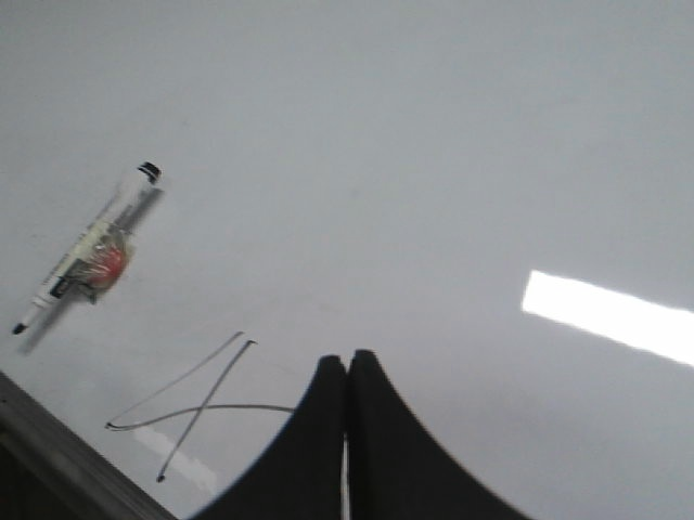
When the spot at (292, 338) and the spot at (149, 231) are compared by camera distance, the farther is the spot at (149, 231).
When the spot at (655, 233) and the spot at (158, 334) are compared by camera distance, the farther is the spot at (158, 334).
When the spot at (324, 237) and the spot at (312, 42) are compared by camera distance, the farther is the spot at (312, 42).
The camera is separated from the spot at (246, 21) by four hundred sixty-seven millimetres.
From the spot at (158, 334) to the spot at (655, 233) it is two hundred ninety millimetres.
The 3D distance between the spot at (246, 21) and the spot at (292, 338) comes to three hundred four millimetres.
